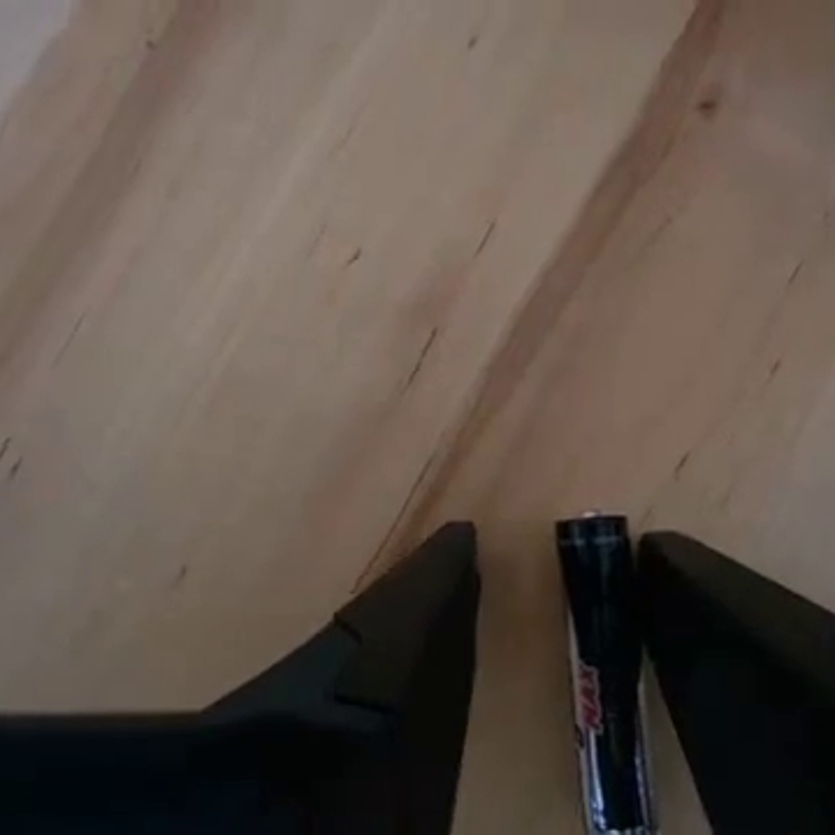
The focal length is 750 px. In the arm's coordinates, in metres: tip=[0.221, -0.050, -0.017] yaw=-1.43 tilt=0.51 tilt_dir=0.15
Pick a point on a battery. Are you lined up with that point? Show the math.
Battery: pixel (592, 543)
Spot straight below the gripper: (557, 556)
Gap right in the image ~ 0.003 m
Gap up in the image ~ 0.002 m
Image right, in the arm's axes = (cos(yaw), sin(yaw)) = (cos(-1.43), sin(-1.43)) = (0.140, -0.990)
Image up, in the arm's axes = (-sin(yaw), cos(yaw)) = (0.990, 0.140)
Move = gap right * image right + gap up * image up = 0.003 * (0.140, -0.990) + 0.002 * (0.990, 0.140) = (0.002, -0.003) m
New position = tip + move = (0.221, -0.050) + (0.002, -0.003) = (0.223, -0.053) m
Distance to move = sqrt(0.002**2 + (-0.003)**2) = 0.004 m
Lined up (within 0.02 m)? 0.004 < 0.02, so yes
